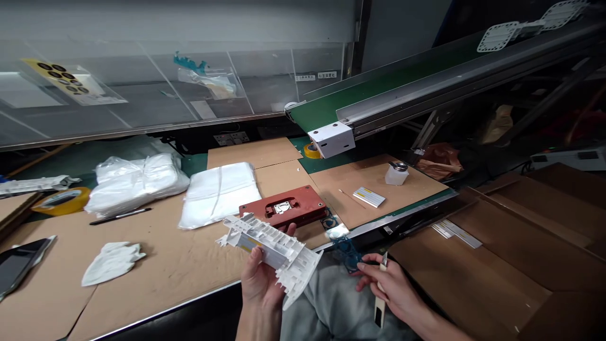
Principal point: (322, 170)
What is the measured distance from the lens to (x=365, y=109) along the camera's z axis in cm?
42.6

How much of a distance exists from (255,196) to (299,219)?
210 millimetres

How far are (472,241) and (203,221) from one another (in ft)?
3.59

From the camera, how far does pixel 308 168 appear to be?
2.091ft

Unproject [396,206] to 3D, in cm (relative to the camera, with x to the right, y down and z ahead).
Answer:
(22.4, 14.6, 46.1)

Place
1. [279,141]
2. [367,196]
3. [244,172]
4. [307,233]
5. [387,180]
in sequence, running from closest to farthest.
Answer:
[307,233] < [367,196] < [387,180] < [244,172] < [279,141]

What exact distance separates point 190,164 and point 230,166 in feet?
0.78

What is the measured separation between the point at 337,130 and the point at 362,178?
0.28 metres

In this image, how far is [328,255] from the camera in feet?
1.34

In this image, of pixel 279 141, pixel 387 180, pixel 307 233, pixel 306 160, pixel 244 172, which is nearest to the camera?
pixel 307 233

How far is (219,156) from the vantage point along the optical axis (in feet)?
2.31

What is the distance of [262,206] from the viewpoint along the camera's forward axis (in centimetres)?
40.5

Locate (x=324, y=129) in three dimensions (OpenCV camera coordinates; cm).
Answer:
(0.7, -14.5, 41.2)

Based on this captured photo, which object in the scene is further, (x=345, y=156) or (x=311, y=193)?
(x=345, y=156)

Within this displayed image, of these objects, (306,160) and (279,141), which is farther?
(279,141)

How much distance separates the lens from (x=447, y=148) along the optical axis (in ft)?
3.13

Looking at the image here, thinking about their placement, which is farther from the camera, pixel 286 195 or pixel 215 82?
pixel 215 82

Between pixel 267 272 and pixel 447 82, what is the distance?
0.74 m

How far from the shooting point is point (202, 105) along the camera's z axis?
0.58 m

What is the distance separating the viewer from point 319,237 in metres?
0.39

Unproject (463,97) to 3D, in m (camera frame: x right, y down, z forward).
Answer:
(0.440, -0.300, 0.473)

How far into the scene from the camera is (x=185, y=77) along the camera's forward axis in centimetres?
49.0

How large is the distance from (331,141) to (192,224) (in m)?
0.48
